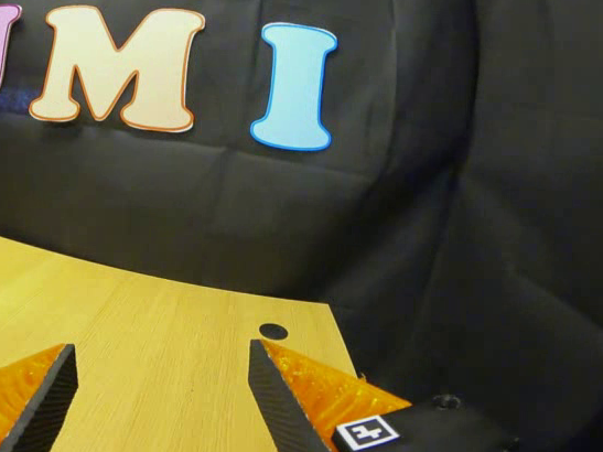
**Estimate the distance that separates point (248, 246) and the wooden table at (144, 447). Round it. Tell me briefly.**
It comes to 0.52 metres.

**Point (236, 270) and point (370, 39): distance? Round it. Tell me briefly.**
0.65 metres or so.

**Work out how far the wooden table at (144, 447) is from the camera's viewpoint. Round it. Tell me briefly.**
I'd say 0.30 metres.

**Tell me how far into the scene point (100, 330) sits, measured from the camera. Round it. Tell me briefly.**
It's 0.49 metres away.

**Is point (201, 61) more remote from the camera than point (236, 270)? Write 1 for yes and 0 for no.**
0

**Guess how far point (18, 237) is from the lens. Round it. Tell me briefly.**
Depth: 0.66 metres.

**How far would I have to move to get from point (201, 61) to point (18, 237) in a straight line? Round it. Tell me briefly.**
0.63 metres or so.

